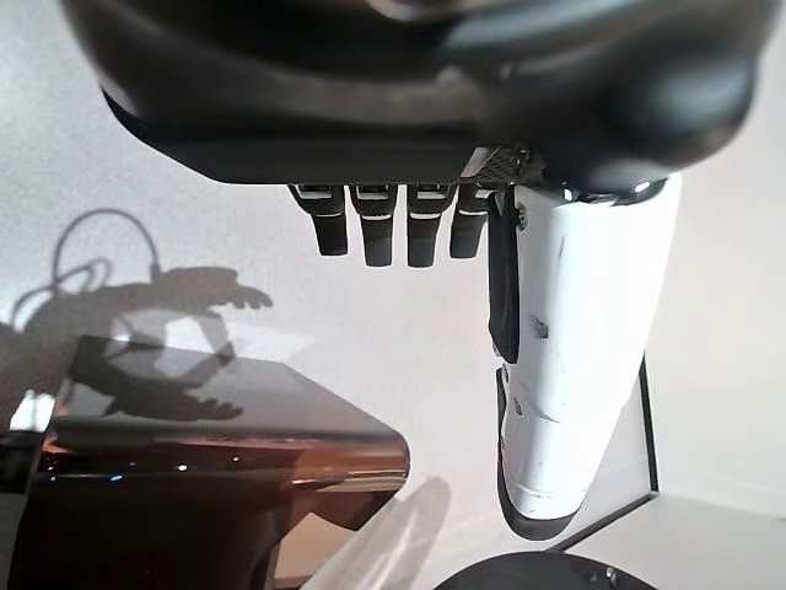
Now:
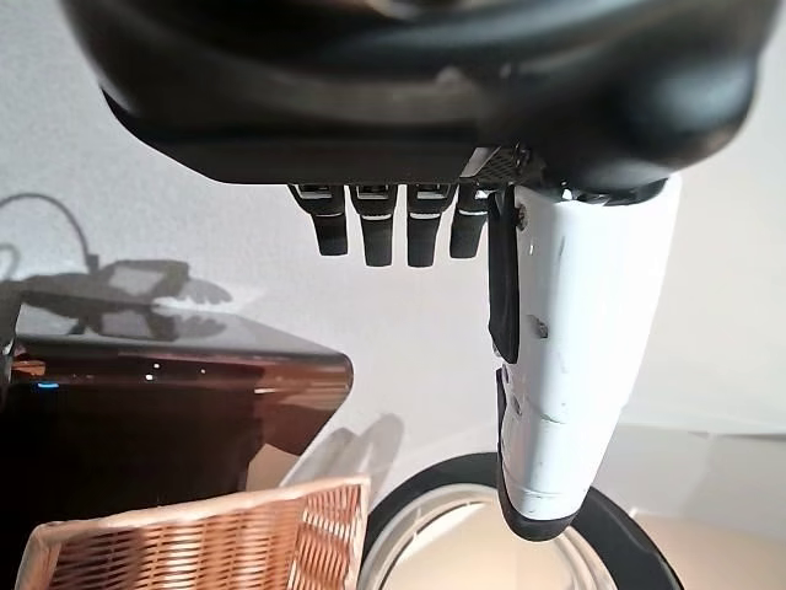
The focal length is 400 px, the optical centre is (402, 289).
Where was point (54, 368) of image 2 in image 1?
[80, 458]
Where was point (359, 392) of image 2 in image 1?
hidden
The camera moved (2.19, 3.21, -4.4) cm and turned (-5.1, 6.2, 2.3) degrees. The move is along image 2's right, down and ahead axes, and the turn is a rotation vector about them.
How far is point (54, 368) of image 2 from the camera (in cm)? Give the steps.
Match in image 1: (80, 458)
Lens distortion: small
With the camera's turn undone = (80, 458) rotated by (5.1, -6.2, -2.3) degrees = (23, 446)
Disparity in y = 446 - 368 = 78 px
Pixels from centre = 446 - 289 = 157 px
Depth = (focal length * move down - pixels from centre * move ahead) / disparity = (400 * 3.21 - 157 * (-4.4)) / 78 = (1284 - (-690.8)) / 78 = 1974.8 / 78 = 25.3 cm
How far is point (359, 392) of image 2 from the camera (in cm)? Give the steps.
Match in image 1: hidden, so can't triangulate
Depth by eye ≈ 88.0 cm
